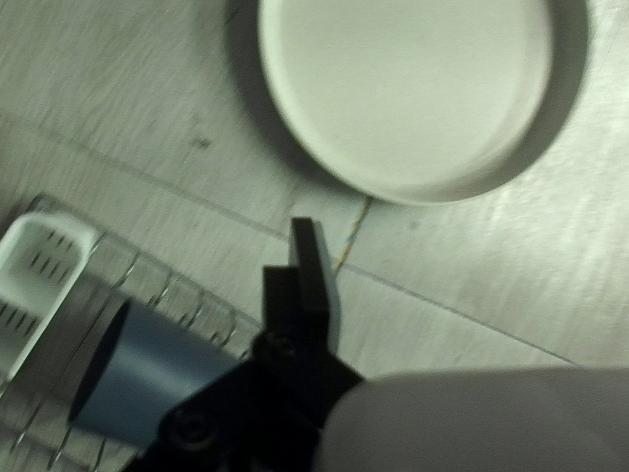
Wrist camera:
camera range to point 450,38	46.8 cm
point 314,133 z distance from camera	44.5 cm
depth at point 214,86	42.6 cm
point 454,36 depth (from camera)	46.9 cm
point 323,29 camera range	44.3 cm
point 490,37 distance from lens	47.6 cm
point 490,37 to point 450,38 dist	3.4 cm
